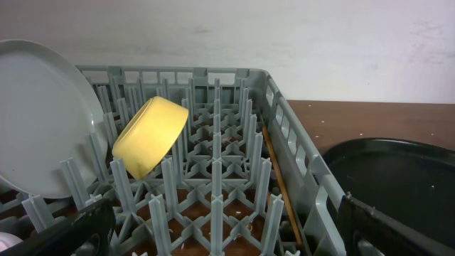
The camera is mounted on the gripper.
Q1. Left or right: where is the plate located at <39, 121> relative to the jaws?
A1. left

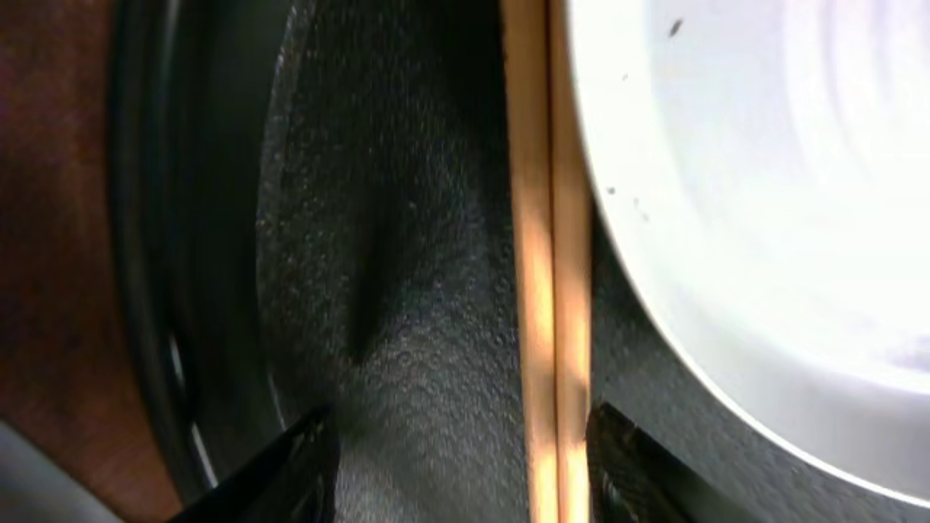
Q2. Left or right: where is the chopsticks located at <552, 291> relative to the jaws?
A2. right

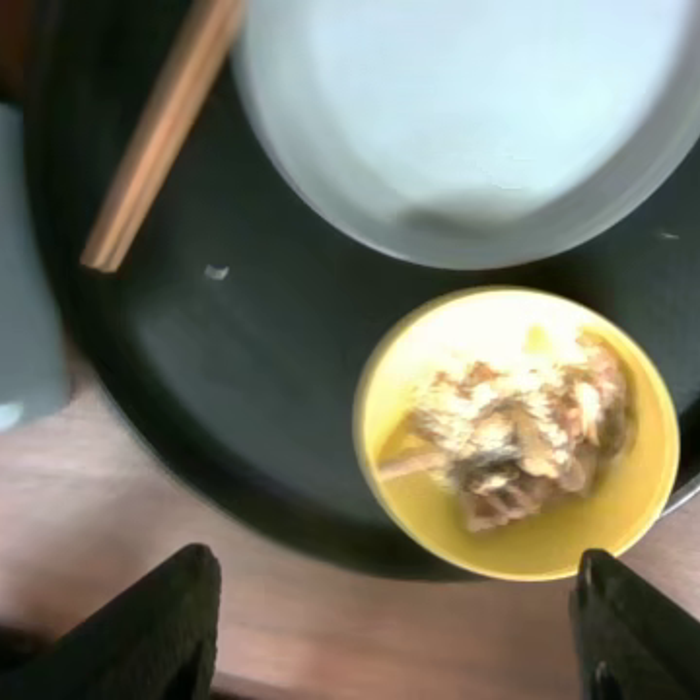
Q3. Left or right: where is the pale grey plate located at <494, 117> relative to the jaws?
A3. right

